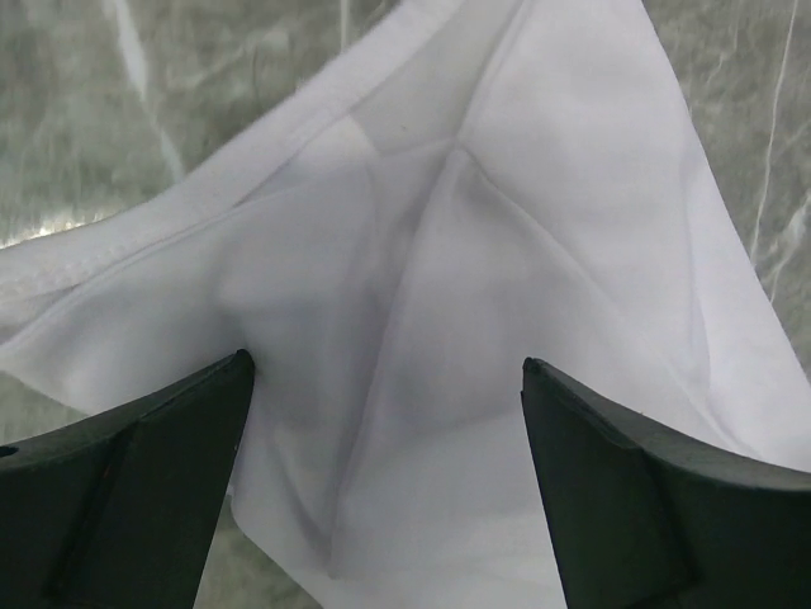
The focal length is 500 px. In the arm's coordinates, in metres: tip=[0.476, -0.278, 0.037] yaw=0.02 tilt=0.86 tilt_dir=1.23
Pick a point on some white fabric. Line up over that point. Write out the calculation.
White fabric: pixel (485, 193)
Spot straight below the gripper: (363, 354)
Error right in the picture ≈ 0.044 m
Error up in the picture ≈ 0.056 m
Picture right, in the arm's axes = (cos(yaw), sin(yaw)) = (cos(0.02), sin(0.02)) = (1.000, 0.020)
Picture up, in the arm's axes = (-sin(yaw), cos(yaw)) = (-0.020, 1.000)
Move = error right × picture right + error up × picture up = 0.044 × (1.000, 0.020) + 0.056 × (-0.020, 1.000) = (0.043, 0.057) m
Goal = tip + move = (0.476, -0.278) + (0.043, 0.057) = (0.519, -0.221) m
Distance to move = √(0.043² + 0.057²) = 0.071 m
Lined up to begin with (within 0.02 m)? 0.071 ≥ 0.02, so no
